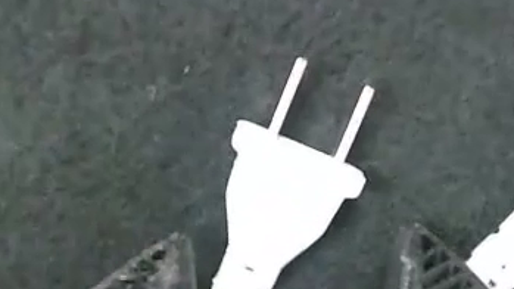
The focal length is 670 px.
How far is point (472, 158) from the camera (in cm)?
12.5
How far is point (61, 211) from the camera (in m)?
0.124
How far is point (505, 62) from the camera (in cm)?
12.3
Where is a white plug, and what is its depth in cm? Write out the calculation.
Location: (287, 189)
Endpoints: (225, 192), (336, 212)
Size in pixels = √((336 - 225)² + (212 - 192)²) = 113 px
Physical size ≈ 2.0 cm
Depth = focal length × physical size / size in pixels = 670 × 2.0 / 113 = 11.9 cm
